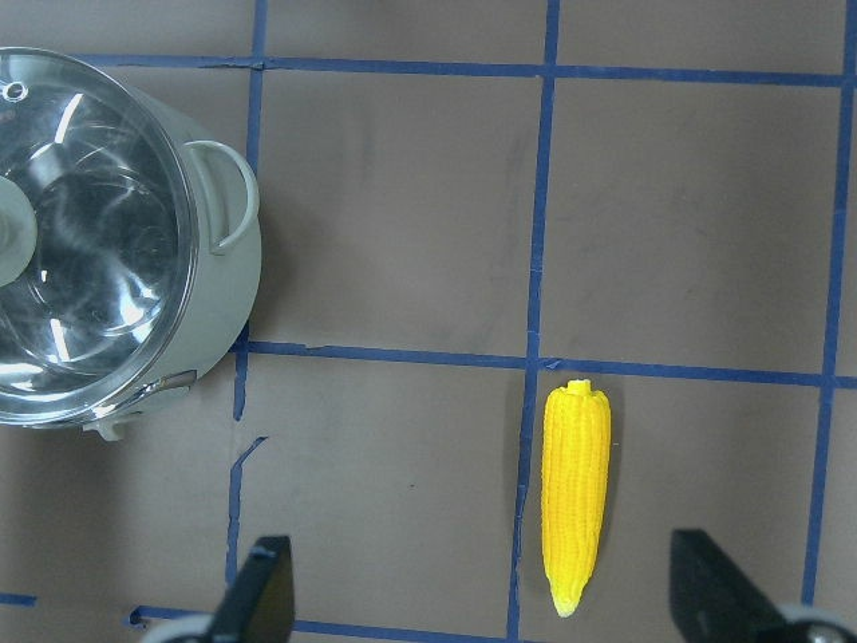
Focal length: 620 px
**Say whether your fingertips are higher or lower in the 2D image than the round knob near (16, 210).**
The fingertips are lower in the 2D image.

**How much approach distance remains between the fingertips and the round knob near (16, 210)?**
Approximately 21 centimetres.

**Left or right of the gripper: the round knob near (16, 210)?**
The answer is left.

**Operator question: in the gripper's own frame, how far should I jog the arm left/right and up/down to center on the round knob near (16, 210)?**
Shift 25 centimetres to the left and 10 centimetres up.

